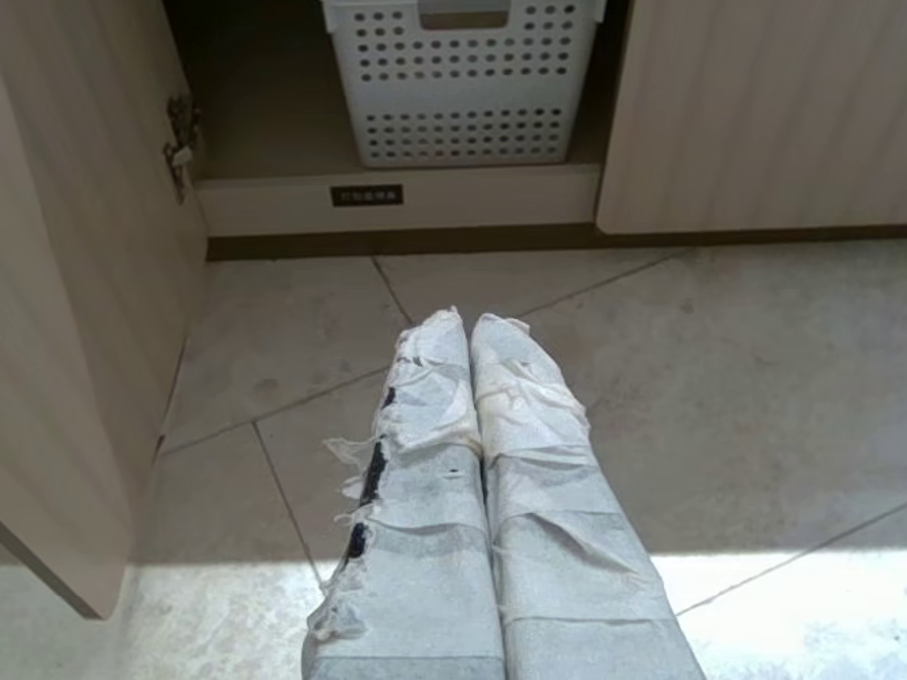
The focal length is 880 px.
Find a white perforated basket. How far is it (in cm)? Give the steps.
Location: (462, 92)
Edges: (338, 62), (593, 38)
Apparent size = √((593 - 338)² + (62 - 38)²) = 256 px
Actual size ≈ 22.9 cm
Distance = focal length × actual size / apparent size = 880 × 22.9 / 256 = 78.7 cm
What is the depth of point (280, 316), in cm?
91.2
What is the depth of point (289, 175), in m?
0.90
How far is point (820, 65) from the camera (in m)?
0.71
